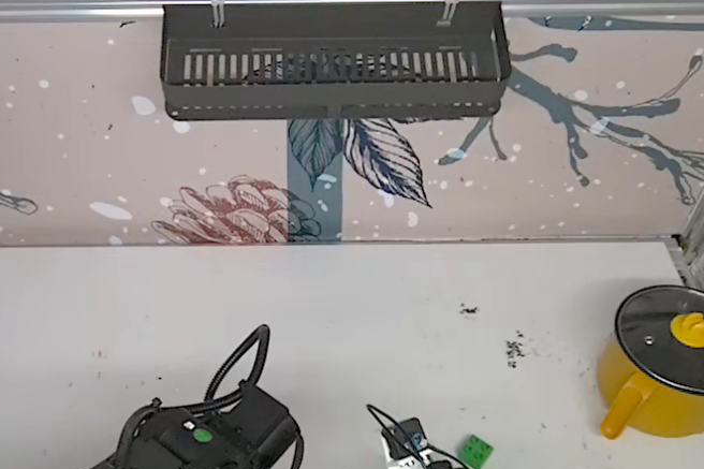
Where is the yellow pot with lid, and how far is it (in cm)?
(678, 358), 94.5 cm
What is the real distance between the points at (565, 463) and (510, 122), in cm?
48.2
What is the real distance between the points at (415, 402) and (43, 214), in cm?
64.7
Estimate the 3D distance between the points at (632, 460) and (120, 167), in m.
0.819
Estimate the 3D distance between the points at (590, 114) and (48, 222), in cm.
82.9
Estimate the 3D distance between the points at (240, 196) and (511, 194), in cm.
42.0
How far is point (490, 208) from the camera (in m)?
1.229
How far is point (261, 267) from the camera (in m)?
1.258
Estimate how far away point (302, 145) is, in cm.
114.0
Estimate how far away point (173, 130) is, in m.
1.122
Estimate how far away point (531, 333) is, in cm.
112.3
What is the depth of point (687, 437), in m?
1.009
